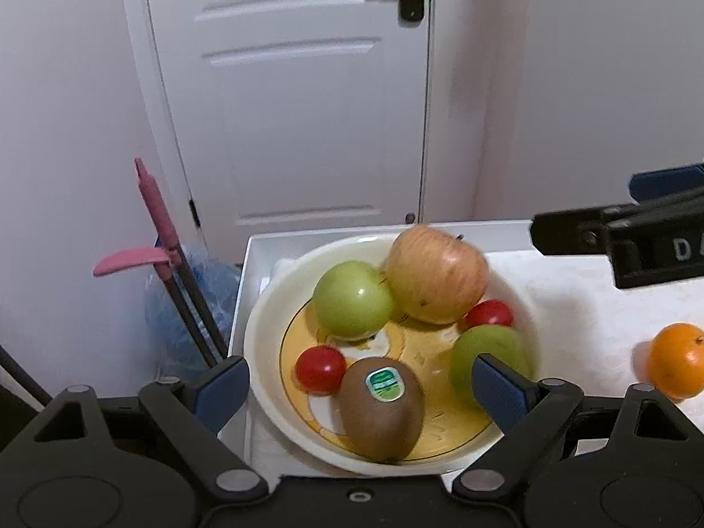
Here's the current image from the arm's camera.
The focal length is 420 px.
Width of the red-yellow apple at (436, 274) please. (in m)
0.071m
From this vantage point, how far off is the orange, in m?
0.225m
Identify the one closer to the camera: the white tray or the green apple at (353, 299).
The green apple
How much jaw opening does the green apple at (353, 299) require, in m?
0.052m
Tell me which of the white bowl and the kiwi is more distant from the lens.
The white bowl
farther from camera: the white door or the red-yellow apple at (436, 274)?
The white door
